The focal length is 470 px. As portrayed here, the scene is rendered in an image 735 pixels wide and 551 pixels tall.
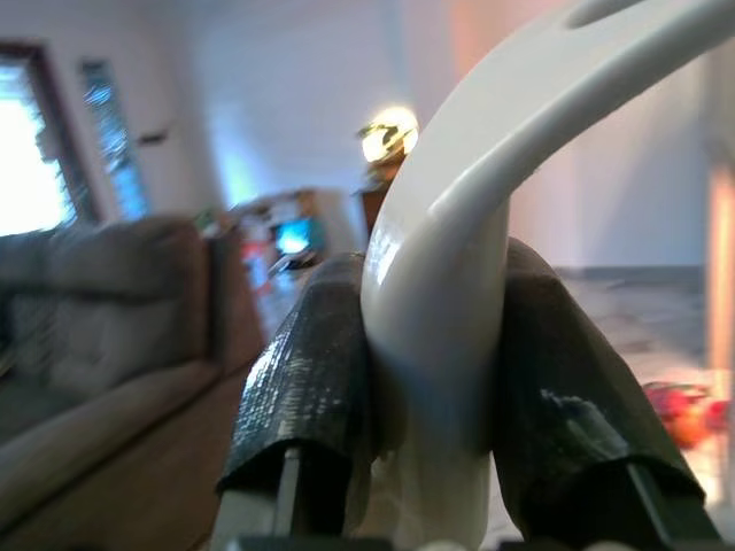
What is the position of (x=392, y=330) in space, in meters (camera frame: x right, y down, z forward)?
(0.003, 0.008, 0.061)

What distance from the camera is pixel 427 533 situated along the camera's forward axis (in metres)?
0.082

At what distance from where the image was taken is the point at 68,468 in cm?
87.7

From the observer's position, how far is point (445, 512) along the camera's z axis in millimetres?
79

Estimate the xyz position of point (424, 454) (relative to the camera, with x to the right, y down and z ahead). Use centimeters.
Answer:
(0.9, 2.9, 7.1)

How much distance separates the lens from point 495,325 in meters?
0.061

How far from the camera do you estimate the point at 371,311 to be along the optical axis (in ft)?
0.207

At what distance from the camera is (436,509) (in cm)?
7.9

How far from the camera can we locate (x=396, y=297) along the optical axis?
0.059m

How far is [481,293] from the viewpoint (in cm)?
5.8

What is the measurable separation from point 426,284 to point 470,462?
3.4 centimetres

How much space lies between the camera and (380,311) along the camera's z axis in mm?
62

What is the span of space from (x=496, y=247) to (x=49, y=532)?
3.673 ft

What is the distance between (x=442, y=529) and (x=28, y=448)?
3.568 feet

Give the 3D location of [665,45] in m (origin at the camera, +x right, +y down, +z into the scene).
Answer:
(0.039, -0.029, 0.062)

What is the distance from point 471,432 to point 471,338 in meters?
0.018

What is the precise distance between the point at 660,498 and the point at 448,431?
0.095 feet
